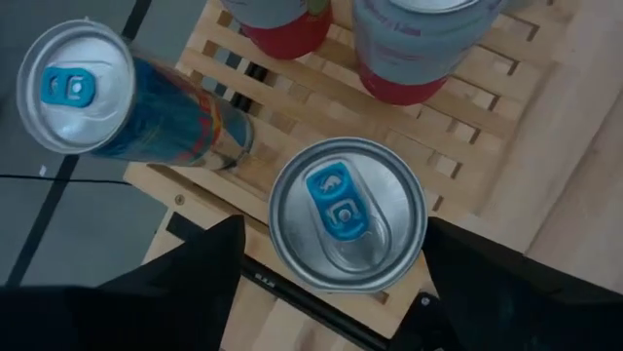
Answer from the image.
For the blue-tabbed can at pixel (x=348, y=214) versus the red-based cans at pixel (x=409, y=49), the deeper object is the red-based cans.
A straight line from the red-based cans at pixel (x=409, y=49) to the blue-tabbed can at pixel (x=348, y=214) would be 8.0 centimeters long.
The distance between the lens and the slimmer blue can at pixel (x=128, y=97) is 11.9 centimeters.
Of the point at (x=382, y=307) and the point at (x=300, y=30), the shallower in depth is the point at (x=300, y=30).
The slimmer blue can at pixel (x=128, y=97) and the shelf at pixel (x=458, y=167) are 20.7 centimeters apart.
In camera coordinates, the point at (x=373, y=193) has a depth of 10.3 centimeters.
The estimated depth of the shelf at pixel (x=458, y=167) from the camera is 22.8 centimeters.
